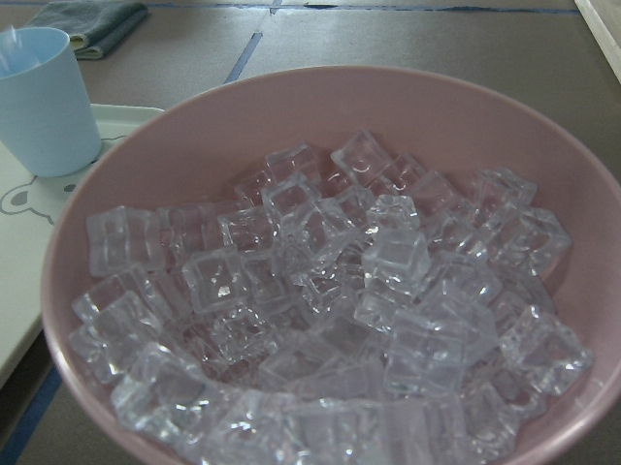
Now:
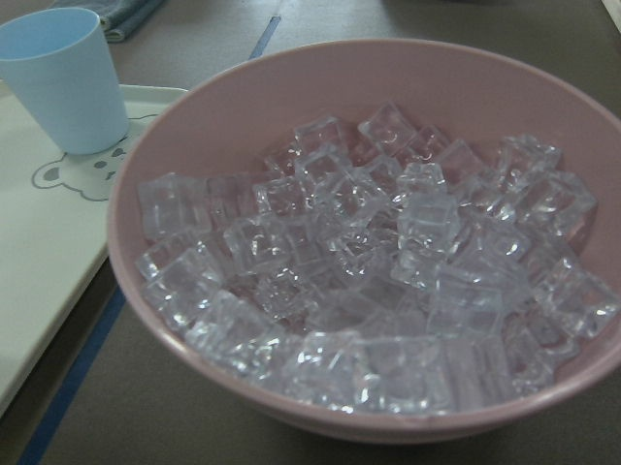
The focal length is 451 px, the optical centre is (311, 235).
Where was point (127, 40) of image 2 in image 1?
[106, 57]
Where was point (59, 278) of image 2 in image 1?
[21, 311]
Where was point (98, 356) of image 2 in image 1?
[58, 398]
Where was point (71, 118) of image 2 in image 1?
[39, 141]
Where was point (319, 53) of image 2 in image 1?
[291, 77]
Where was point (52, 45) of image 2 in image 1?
[21, 64]
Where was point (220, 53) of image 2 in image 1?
[200, 71]
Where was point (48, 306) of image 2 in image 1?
[7, 342]
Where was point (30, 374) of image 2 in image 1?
out of view
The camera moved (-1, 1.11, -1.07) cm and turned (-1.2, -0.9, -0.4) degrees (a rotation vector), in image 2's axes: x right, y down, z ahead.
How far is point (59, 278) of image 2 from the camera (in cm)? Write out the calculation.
In image 1: (21, 311)
Lens distortion: small
With the camera's turn undone = (21, 311) rotated by (1.2, 0.9, 0.4) degrees = (31, 299)
Shift in x = 31 - 59 = -28 px
Pixels from centre = 31 - 311 = -280 px
Depth = (focal length × move right - pixels from centre × move ahead) / shift = (451 × (-1) - (-280) × (-1.07)) / (-28) = (-451 - 299.6) / (-28) = -750.6 / (-28) = 26.8 cm
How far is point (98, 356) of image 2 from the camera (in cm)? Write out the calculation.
In image 1: (58, 398)
Lens distortion: small
With the camera's turn undone = (58, 398) rotated by (1.2, 0.9, 0.4) degrees = (68, 384)
Shift in x = 68 - 98 = -30 px
Pixels from centre = 68 - 311 = -243 px
Depth = (focal length × move right - pixels from centre × move ahead) / shift = (451 × (-1) - (-243) × (-1.07)) / (-30) = (-451 - 260.01) / (-30) = -711.01 / (-30) = 23.7 cm
